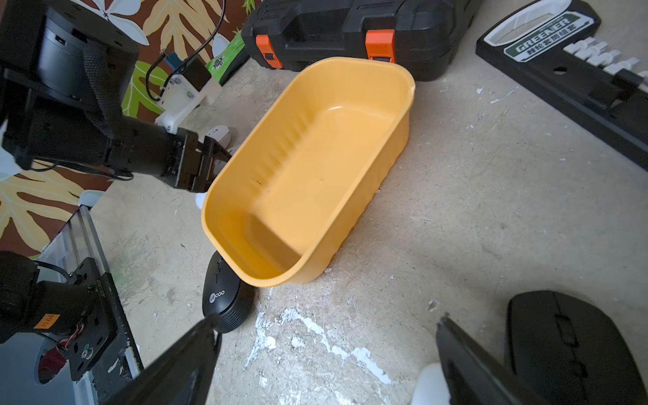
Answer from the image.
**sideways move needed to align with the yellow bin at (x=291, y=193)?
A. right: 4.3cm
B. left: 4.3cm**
B

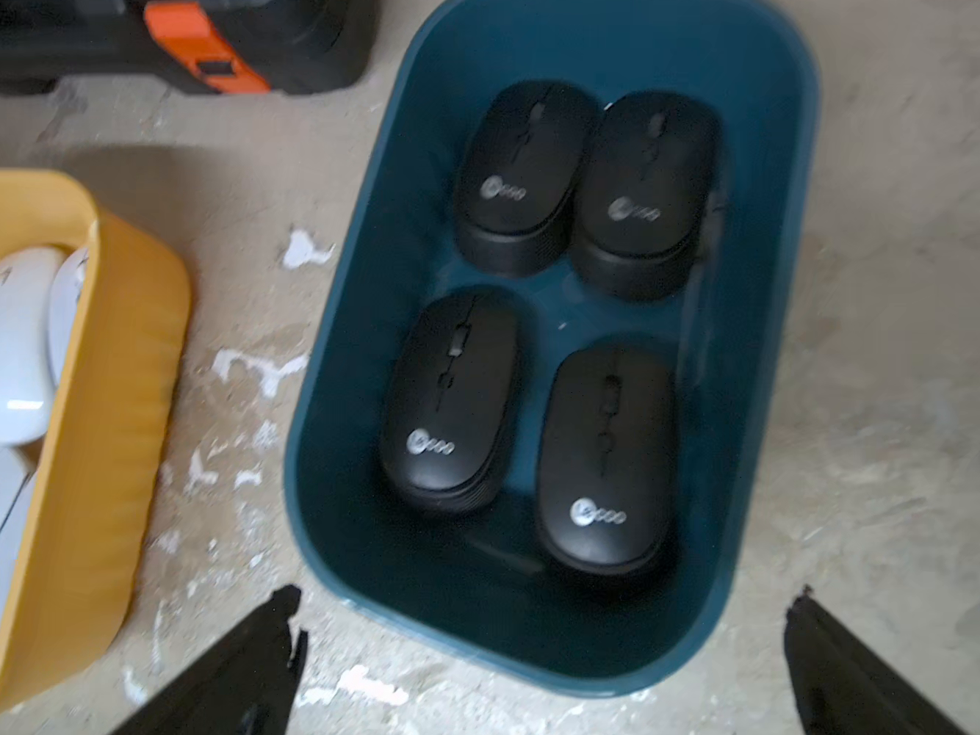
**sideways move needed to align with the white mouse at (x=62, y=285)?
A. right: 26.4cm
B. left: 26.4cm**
B

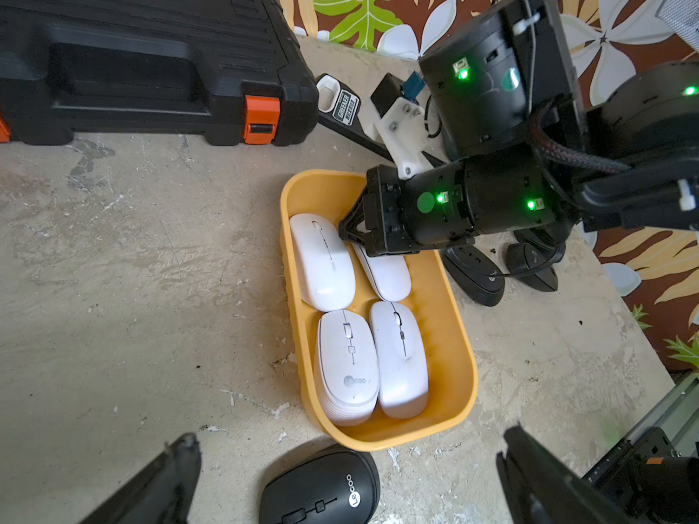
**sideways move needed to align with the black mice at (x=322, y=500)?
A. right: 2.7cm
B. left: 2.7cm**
B

